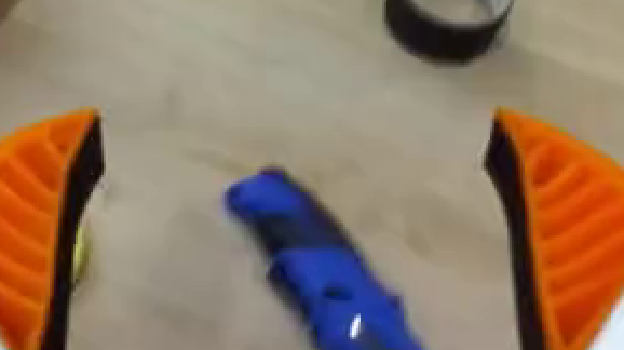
[INFO] pixel (x=435, y=169) z-depth: 540 mm
[INFO] pixel (x=130, y=325) distance to camera: 475 mm
[INFO] farthest of pixel (x=612, y=24) and pixel (x=186, y=184): pixel (x=612, y=24)
[INFO] pixel (x=340, y=39) observed depth: 573 mm
[INFO] pixel (x=381, y=46) depth (from camera): 575 mm
[INFO] pixel (x=489, y=20) depth (from camera): 532 mm
